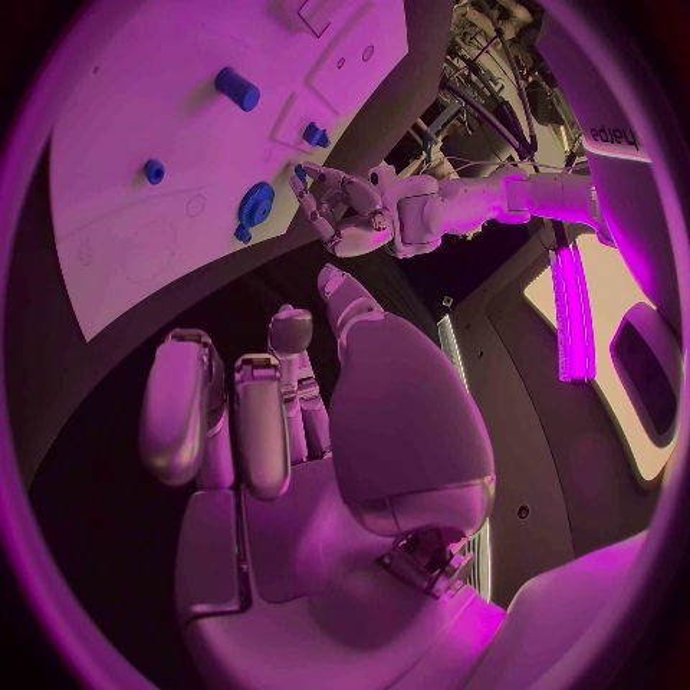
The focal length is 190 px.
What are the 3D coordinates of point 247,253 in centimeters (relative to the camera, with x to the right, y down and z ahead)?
(-18.0, -14.2, 33.8)

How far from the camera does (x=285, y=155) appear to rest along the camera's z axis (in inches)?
8.55

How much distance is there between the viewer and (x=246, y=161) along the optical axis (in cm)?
17.1

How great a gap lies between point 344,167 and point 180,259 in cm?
40.1

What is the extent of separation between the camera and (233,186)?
0.601ft

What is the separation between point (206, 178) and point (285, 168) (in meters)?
0.137

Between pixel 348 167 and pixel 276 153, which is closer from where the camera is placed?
pixel 276 153

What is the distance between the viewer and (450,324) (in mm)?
2778

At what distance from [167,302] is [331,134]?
33.0 cm

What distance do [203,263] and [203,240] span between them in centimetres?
3.8

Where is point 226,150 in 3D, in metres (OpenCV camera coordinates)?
(-0.114, -0.156, 0.137)

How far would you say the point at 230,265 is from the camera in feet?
1.011

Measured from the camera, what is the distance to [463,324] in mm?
2539

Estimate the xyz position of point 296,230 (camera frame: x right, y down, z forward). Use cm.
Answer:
(-11.3, -24.0, 47.0)

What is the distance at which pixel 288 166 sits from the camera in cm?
24.0

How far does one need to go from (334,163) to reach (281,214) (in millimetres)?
148

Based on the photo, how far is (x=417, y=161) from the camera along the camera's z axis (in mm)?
1228

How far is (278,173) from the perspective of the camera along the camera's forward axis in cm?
23.5

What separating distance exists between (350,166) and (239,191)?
1.126 feet
